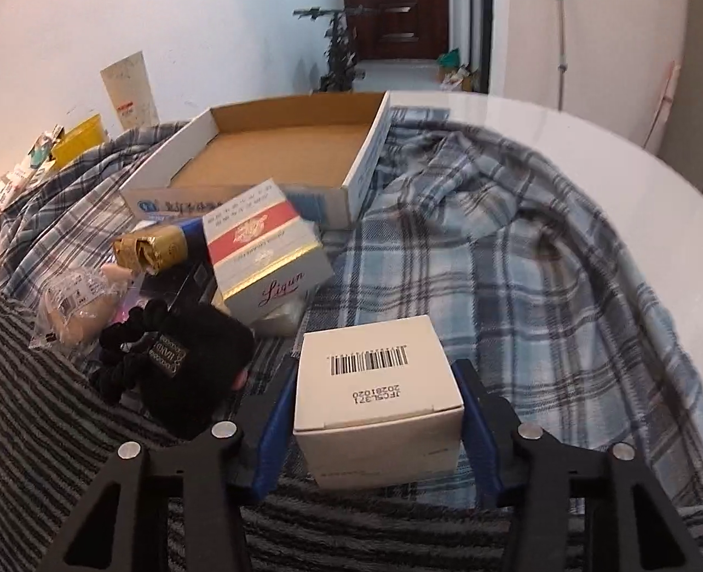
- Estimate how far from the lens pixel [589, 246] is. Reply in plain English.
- 6.8 inches from the camera.
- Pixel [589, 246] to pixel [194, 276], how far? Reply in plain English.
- About 10.1 inches apart.
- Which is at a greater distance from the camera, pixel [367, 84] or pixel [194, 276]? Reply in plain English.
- Pixel [367, 84] is more distant.
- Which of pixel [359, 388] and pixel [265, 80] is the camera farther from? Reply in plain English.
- My answer is pixel [265, 80].
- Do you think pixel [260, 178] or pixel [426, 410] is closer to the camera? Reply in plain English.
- I'd say pixel [426, 410].
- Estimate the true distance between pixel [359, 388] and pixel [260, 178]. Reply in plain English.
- Roughly 10.3 inches.
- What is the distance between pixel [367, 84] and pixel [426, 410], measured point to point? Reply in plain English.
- 131.1 inches or so.
